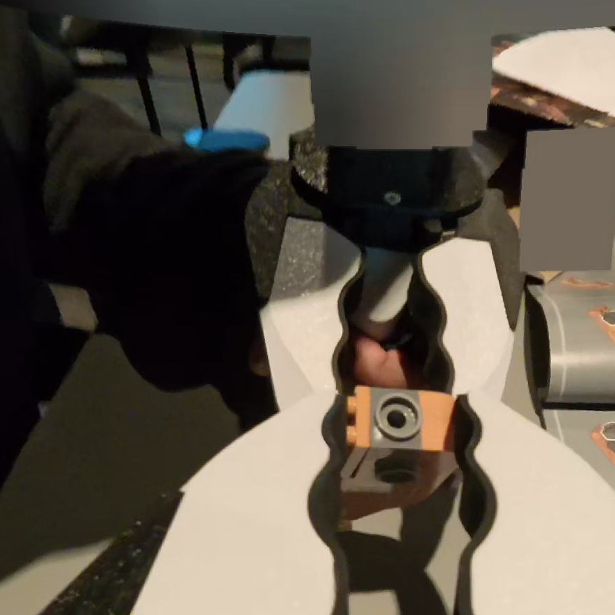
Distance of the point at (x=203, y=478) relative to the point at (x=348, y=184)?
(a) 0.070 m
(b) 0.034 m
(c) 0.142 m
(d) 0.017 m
(c) 0.142 m
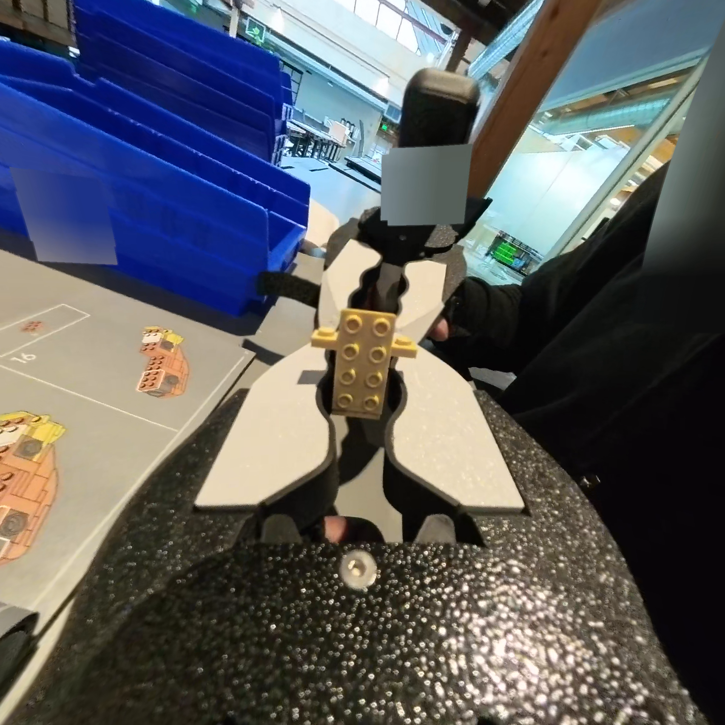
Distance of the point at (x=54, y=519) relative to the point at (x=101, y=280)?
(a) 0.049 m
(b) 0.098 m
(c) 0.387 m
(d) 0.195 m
(d) 0.195 m
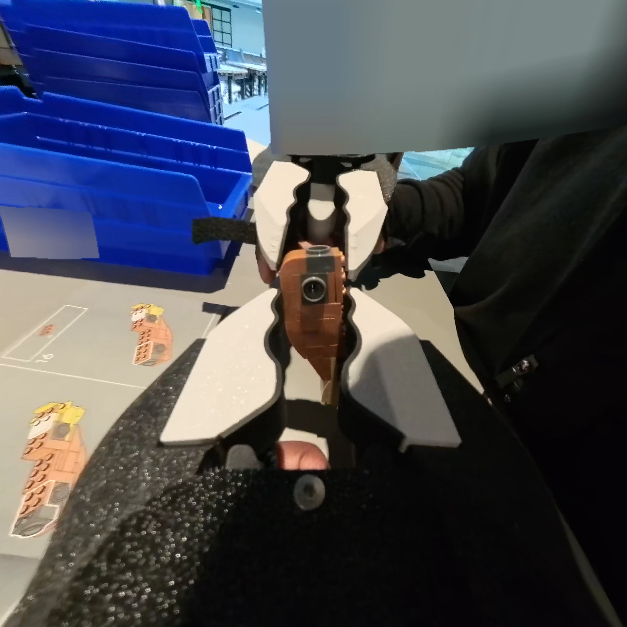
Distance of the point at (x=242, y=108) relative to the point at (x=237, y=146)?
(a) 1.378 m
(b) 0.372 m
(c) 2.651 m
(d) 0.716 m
(a) 1.378 m
